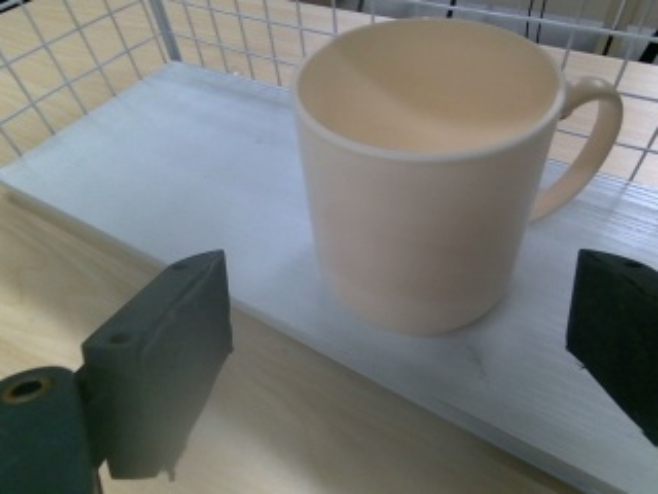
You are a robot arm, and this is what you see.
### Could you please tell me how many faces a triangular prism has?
Five faces

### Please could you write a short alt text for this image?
A cream mug on a pale board between two dark gripper fingers.

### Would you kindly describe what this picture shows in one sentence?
A cream mug stands on a pale, flat board in front of a white wire grid, with two dark gripper fingers at the sides of the view.

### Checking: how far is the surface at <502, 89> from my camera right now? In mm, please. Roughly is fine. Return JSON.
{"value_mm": 157}

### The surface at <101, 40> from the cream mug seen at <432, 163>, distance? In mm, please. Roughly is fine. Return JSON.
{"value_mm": 441}

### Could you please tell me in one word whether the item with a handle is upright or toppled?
Upright

